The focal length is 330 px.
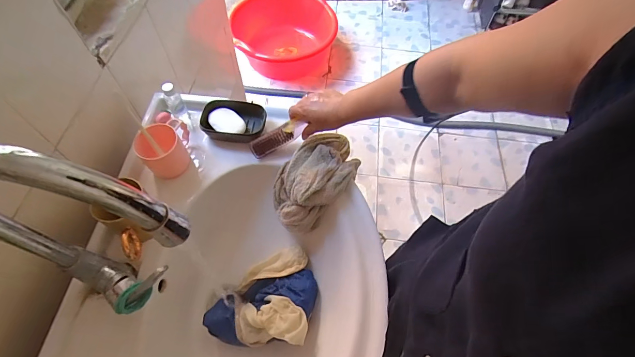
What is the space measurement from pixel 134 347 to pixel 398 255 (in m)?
0.475

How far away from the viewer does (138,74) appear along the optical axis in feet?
4.954

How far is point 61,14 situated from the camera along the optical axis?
538 mm

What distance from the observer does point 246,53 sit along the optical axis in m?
1.704

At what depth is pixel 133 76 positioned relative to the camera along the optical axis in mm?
1508

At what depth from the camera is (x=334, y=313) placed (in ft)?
1.968

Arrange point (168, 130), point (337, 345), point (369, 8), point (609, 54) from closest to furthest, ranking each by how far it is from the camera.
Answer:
point (609, 54) → point (337, 345) → point (168, 130) → point (369, 8)

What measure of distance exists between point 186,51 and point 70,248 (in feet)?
4.076

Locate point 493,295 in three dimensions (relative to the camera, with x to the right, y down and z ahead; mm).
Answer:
(106, 70, 201)

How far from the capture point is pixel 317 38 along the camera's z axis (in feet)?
6.660

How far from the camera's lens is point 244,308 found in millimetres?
621

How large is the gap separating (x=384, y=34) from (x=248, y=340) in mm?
2079

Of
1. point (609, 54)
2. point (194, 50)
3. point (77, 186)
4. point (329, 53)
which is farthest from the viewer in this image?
point (329, 53)

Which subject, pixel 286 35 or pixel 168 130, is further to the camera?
pixel 286 35

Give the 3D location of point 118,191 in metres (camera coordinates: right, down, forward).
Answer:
(-0.147, 0.009, 0.246)

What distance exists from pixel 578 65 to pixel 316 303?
1.741ft

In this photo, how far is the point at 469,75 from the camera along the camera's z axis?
1.270 ft

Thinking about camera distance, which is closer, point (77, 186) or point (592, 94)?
point (592, 94)

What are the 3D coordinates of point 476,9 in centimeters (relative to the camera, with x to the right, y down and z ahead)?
(109.3, -116.1, 230.2)

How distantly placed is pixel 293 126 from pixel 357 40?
5.536 feet

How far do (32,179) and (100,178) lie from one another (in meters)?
0.037

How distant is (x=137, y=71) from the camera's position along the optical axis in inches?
58.74
